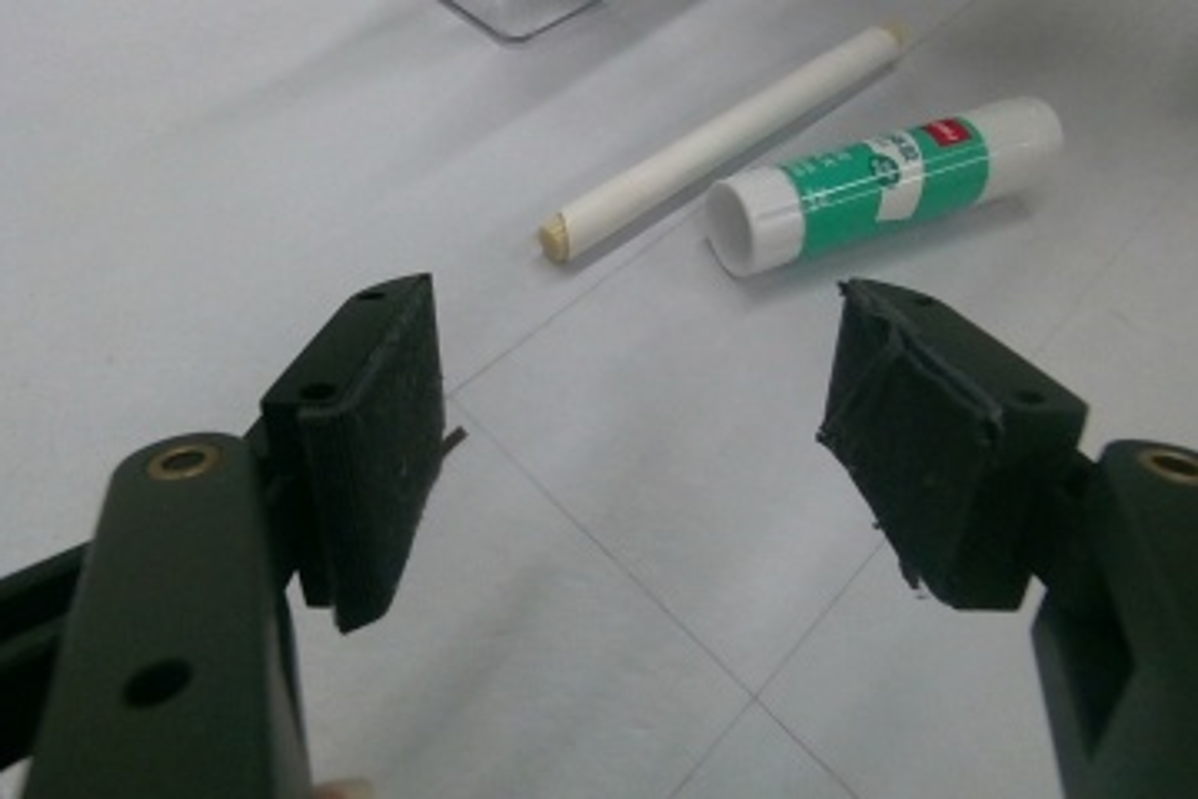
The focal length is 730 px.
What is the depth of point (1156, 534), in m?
0.064
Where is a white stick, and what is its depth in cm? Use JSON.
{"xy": [627, 198], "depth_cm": 19.2}
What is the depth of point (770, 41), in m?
0.245
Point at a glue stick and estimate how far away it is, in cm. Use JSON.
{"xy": [793, 208], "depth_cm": 17.4}
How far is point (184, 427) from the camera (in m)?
0.162
